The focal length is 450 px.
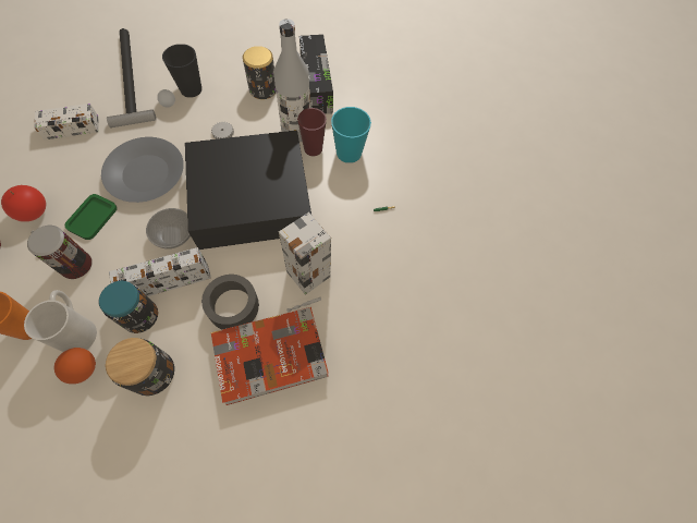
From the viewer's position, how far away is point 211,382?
2.855 ft

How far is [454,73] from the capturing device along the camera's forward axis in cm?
124.9

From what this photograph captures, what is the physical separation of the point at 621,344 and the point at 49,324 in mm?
1149

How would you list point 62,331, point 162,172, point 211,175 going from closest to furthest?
1. point 62,331
2. point 211,175
3. point 162,172

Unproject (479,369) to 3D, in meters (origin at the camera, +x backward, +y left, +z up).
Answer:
(-0.904, -0.265, -0.219)

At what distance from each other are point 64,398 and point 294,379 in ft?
1.430

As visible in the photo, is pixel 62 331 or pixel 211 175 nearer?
pixel 62 331

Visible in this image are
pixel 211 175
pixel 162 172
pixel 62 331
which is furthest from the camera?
pixel 162 172

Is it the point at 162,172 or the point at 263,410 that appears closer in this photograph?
the point at 263,410

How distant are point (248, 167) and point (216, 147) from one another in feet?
0.303

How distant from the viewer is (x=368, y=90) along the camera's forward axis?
1.208 meters

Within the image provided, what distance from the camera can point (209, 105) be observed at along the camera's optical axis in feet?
3.814

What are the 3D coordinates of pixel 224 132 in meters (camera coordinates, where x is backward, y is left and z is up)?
(-1.114, 0.307, 0.321)

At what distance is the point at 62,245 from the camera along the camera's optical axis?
0.854 m

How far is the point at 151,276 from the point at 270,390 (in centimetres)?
31.9

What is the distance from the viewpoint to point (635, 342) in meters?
0.943

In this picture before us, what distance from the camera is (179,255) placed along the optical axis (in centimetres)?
88.7

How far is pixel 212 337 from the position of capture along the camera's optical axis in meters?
0.873

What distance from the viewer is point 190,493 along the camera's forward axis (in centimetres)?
79.0

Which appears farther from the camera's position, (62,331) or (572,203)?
(572,203)

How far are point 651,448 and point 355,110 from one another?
3.026ft

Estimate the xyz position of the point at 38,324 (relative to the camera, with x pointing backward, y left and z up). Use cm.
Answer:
(-83.0, 57.3, -11.6)

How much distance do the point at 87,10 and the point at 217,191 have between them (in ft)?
2.676
